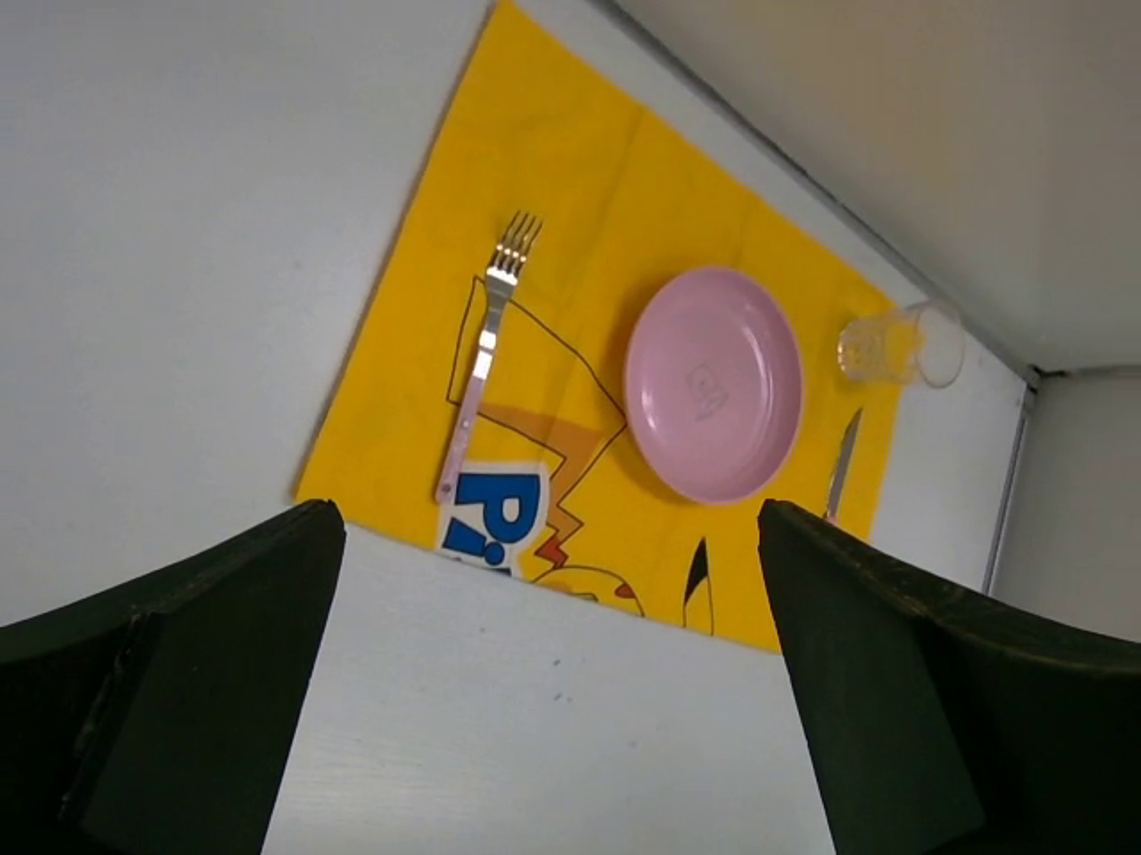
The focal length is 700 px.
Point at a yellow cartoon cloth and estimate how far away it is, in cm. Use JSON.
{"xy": [560, 508], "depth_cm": 53.3}
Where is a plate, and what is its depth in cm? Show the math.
Location: (715, 378)
Endpoints: (714, 268), (714, 503)
Size in the image = 503 - 268 = 235 px
Physical size: about 20.0 cm
Depth = focal length * physical size / size in the image = 700 * 20.0 / 235 = 59.6 cm
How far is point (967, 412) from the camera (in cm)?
82.8
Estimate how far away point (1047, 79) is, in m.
0.510
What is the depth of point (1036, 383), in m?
0.937
